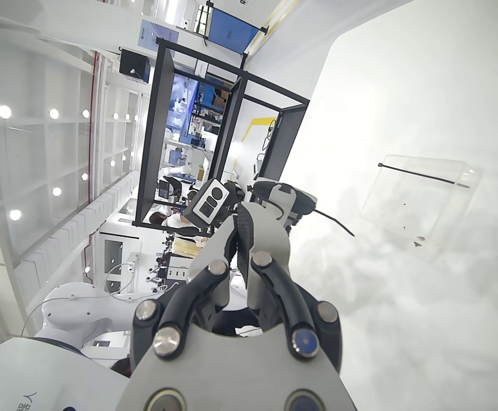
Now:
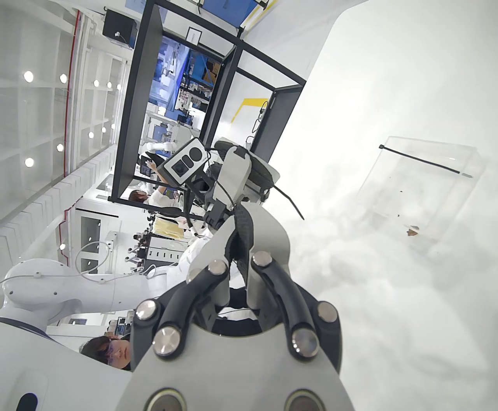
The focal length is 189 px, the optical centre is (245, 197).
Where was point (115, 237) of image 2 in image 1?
[136, 258]
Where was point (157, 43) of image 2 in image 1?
[170, 79]
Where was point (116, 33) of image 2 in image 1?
[132, 70]
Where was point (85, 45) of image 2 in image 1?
[104, 82]
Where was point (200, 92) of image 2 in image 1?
[211, 116]
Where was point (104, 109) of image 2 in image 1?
[123, 139]
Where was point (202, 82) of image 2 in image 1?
[212, 107]
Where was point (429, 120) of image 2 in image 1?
[423, 136]
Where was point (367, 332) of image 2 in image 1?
[384, 343]
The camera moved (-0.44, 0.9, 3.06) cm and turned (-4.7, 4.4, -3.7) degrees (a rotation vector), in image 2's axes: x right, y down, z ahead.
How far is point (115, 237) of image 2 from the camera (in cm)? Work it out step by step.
Match in image 1: (136, 258)
Lens distortion: small
Corrected for the turn = (136, 258) rotated by (4.7, -4.4, 3.7) degrees = (115, 236)
Parallax in y = 236 − 237 = -1 px, too small to triangulate
Depth ≈ 385.0 cm
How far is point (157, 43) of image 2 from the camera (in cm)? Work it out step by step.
Match in image 1: (170, 79)
Lens distortion: too large to triangulate
Depth ≈ 72.7 cm
